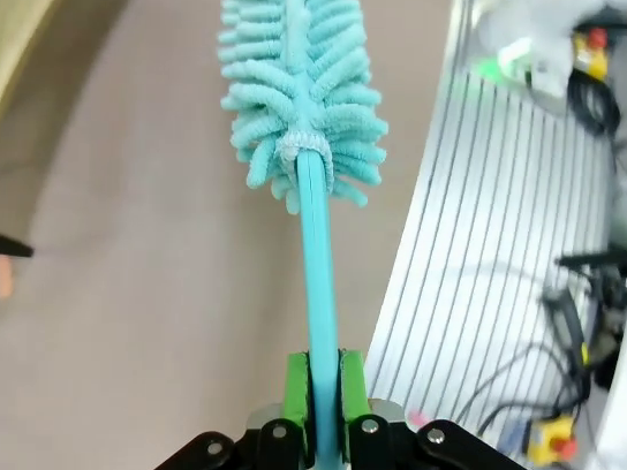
What is the true 3D distance from pixel (131, 399) to pixel (595, 113)?
Options: 44.3 centimeters | 96.0 centimeters
96.0 centimeters
I wonder if pixel (350, 265) is further away from the camera than pixel (594, 75).
Options: Yes | No
No
Which has the larger depth value, pixel (168, 143) or pixel (461, 338)?
Options: pixel (461, 338) | pixel (168, 143)
pixel (461, 338)
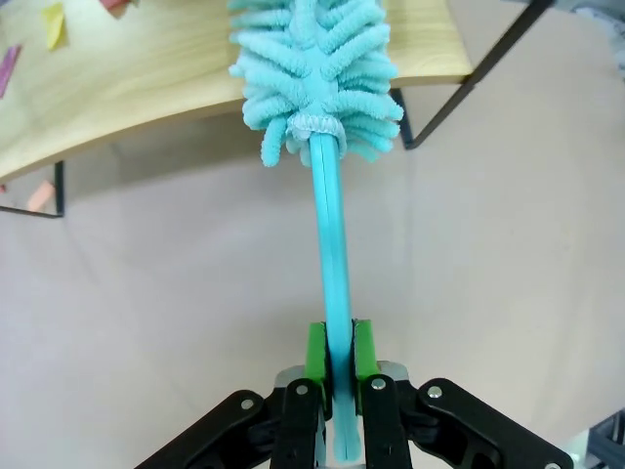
What is the true 3D distance from pixel (220, 57) to pixel (272, 57)?
Options: 5.3 centimeters | 8.4 centimeters | 3.3 centimeters | 2.1 centimeters
8.4 centimeters
I wonder if pixel (272, 57) is further away from the camera than pixel (524, 45).
Options: Yes | No
No
Which has the larger depth value, pixel (305, 14) or pixel (490, 313)?
Options: pixel (490, 313) | pixel (305, 14)
pixel (490, 313)
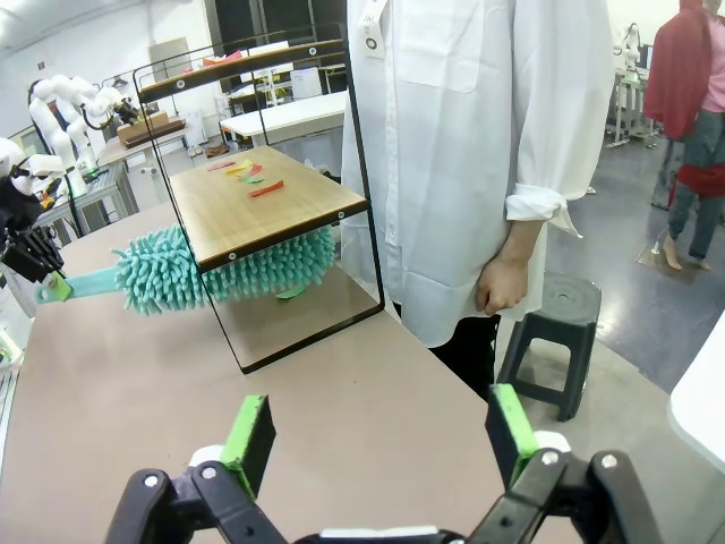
What is the true 3D distance from pixel (67, 282) to pixel (162, 415)?
Options: 13.2 centimeters | 21.5 centimeters | 8.1 centimeters
21.5 centimeters
I wonder if pixel (162, 415) is further away from the camera than pixel (637, 77).
Options: Yes | No
No
Which has the larger depth value, pixel (629, 211) or pixel (655, 18)?
Options: pixel (655, 18) | pixel (629, 211)
pixel (655, 18)
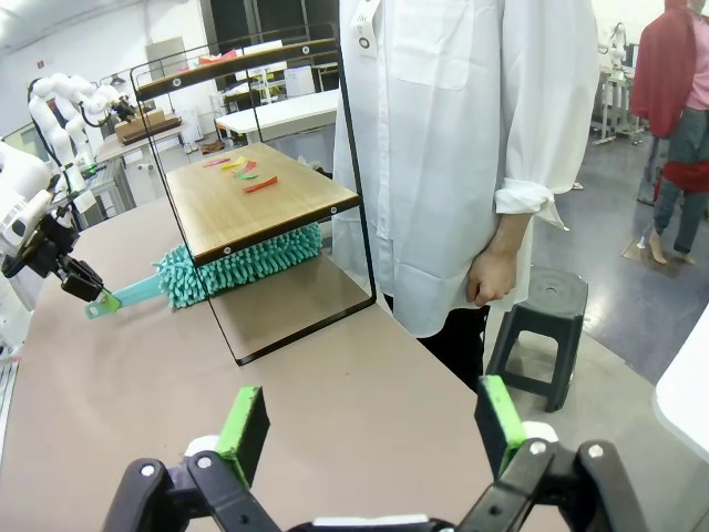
What is the true 3D distance from pixel (342, 484) to pixel (493, 286)?
Options: 21.1 centimeters | 43.1 centimeters
43.1 centimeters
I wonder if pixel (493, 286) is further away from the camera than pixel (37, 419).
Options: Yes | No
Yes
Which has the larger depth value, pixel (176, 492) or pixel (537, 49)?
Options: pixel (176, 492) | pixel (537, 49)
pixel (537, 49)
